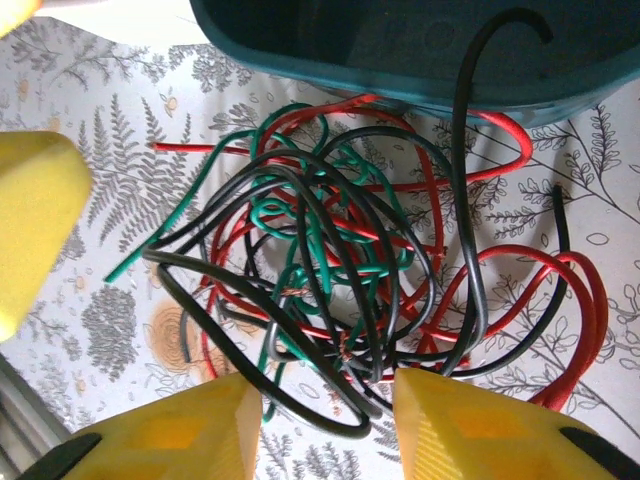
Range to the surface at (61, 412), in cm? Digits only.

28

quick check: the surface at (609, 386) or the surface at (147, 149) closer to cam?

surface at (609, 386)

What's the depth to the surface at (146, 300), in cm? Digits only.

24

